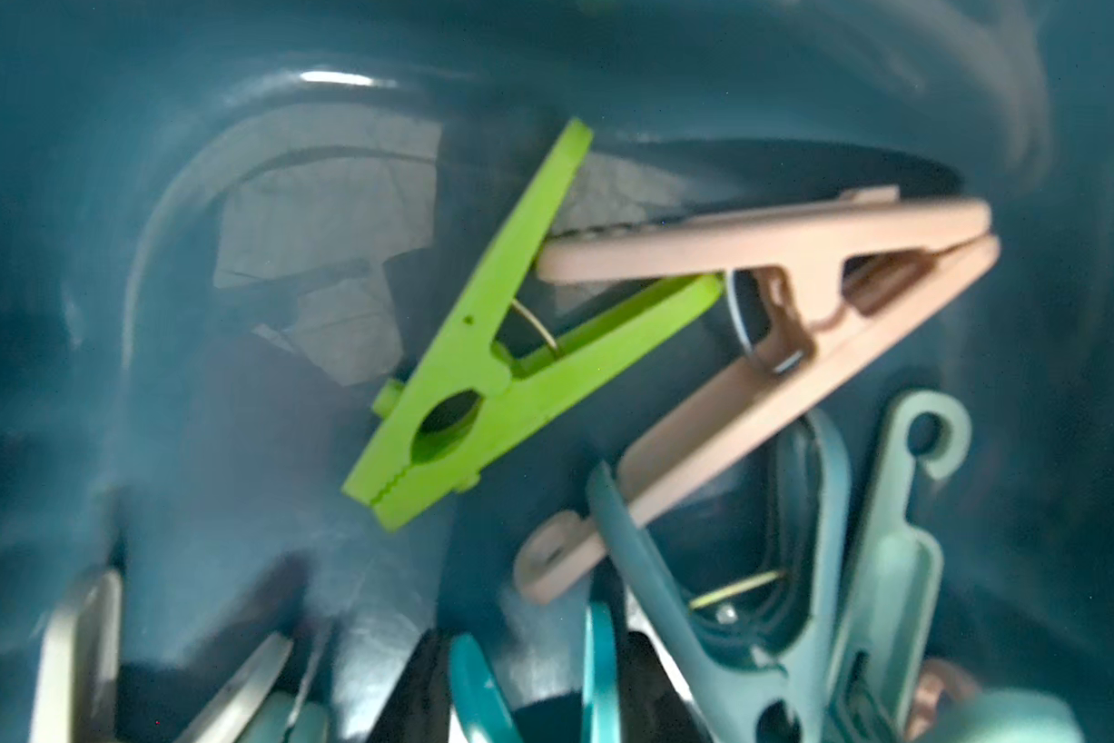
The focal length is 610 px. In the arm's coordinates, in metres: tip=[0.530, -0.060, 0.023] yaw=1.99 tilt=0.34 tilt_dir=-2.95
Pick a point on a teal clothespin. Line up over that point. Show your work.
Teal clothespin: pixel (604, 734)
Where the gripper would land: (538, 657)
Gap right in the picture: about 0.008 m
Gap up in the picture: about -0.002 m
Picture right, in the arm's axes = (cos(yaw), sin(yaw)) = (cos(1.99), sin(1.99)) = (-0.407, 0.913)
Picture up, in the arm's axes = (-sin(yaw), cos(yaw)) = (-0.913, -0.407)
Move = gap right * picture right + gap up * picture up = 0.008 * (-0.407, 0.913) + (-0.002) * (-0.913, -0.407) = (-0.001, 0.008) m
Target = tip + move = (0.530, -0.060) + (-0.001, 0.008) = (0.529, -0.052) m
Distance to move = sqrt((-0.001)^2 + 0.008^2) = 0.008 m
Lined up before the move (within 0.02 m)? 0.008 < 0.02, so yes
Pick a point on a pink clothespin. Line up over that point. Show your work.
Pink clothespin: pixel (794, 313)
Where the gripper would land: (538, 657)
Gap right in the picture: about 0.031 m
Gap up in the picture: about 0.053 m
Picture right, in the arm's axes = (cos(yaw), sin(yaw)) = (cos(1.99), sin(1.99)) = (-0.407, 0.913)
Picture up, in the arm's axes = (-sin(yaw), cos(yaw)) = (-0.913, -0.407)
Move = gap right * picture right + gap up * picture up = 0.031 * (-0.407, 0.913) + 0.053 * (-0.913, -0.407) = (-0.061, 0.007) m
Target = tip + move = (0.530, -0.060) + (-0.061, 0.007) = (0.469, -0.053) m
Distance to move = sqrt((-0.061)^2 + 0.007^2) = 0.061 m
Lined up before the move (within 0.02 m)? 0.061 >= 0.02, so no
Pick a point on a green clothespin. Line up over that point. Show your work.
Green clothespin: pixel (494, 359)
Where the gripper would land: (538, 657)
Gap right in the picture: about -0.007 m
Gap up in the picture: about 0.047 m
Picture right, in the arm's axes = (cos(yaw), sin(yaw)) = (cos(1.99), sin(1.99)) = (-0.407, 0.913)
Picture up, in the arm's axes = (-sin(yaw), cos(yaw)) = (-0.913, -0.407)
Move = gap right * picture right + gap up * picture up = -0.007 * (-0.407, 0.913) + 0.047 * (-0.913, -0.407) = (-0.040, -0.026) m
Target = tip + move = (0.530, -0.060) + (-0.040, -0.026) = (0.490, -0.086) m
Distance to move = sqrt((-0.040)^2 + (-0.026)^2) = 0.048 m
Lined up before the move (within 0.02 m)? 0.048 >= 0.02, so no
